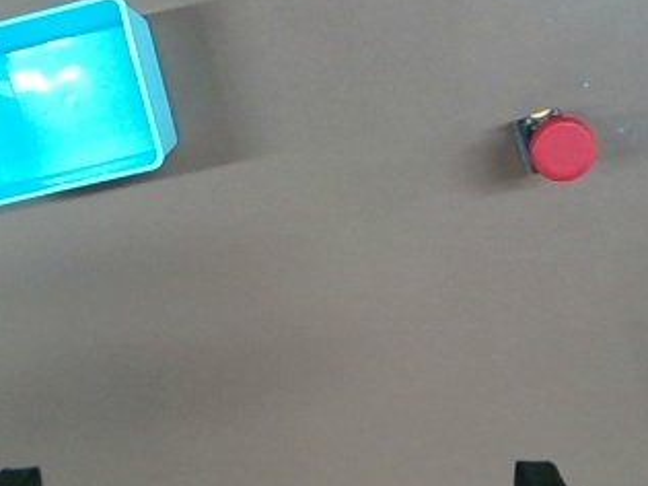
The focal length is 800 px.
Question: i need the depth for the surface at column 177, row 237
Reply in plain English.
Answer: 56.7cm or so.

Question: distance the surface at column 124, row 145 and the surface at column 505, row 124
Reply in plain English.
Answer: Straight line: 26.3cm.

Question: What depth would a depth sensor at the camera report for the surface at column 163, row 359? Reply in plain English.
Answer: Somewhere near 58.7cm.

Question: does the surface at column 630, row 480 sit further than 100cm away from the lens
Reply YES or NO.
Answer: NO

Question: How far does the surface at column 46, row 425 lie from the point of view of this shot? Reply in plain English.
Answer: Roughly 60.2cm from the viewpoint.

